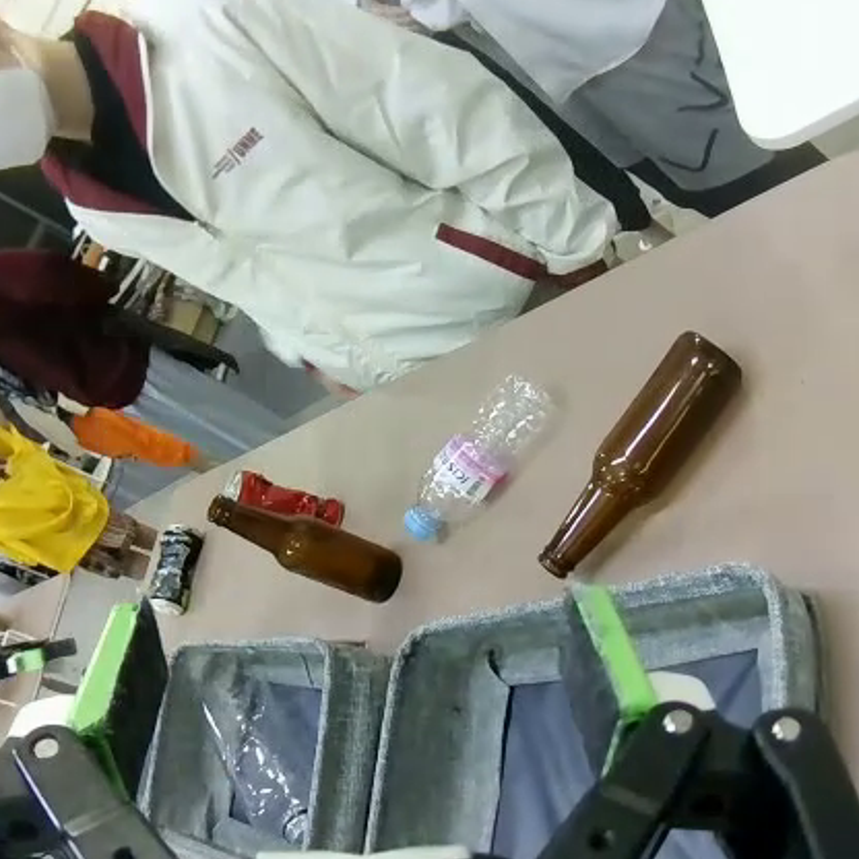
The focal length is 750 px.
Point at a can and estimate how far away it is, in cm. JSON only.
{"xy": [180, 544], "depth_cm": 110.0}
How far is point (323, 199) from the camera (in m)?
0.72
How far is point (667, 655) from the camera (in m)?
0.42
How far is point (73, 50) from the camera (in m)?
0.69
